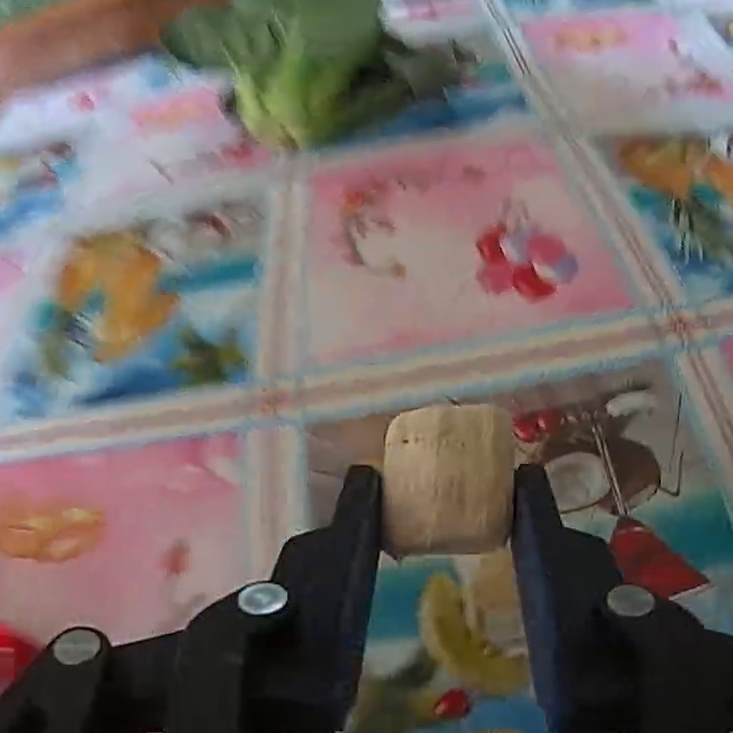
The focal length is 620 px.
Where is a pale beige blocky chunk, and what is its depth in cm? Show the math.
Position in the image: (448, 472)
Edges: (446, 406), (451, 554)
Size in the image = √((451 - 446)² + (554 - 406)²) = 148 px
Physical size ≈ 2.7 cm
Distance from the camera = focal length × physical size / size in the image = 620 × 2.7 / 148 = 11.3 cm
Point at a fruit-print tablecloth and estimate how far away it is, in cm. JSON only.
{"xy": [469, 230], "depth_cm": 26.1}
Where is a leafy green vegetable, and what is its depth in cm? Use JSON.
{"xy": [298, 61], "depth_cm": 29.0}
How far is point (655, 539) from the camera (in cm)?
16.2
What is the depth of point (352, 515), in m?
0.101
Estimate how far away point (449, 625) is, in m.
0.153
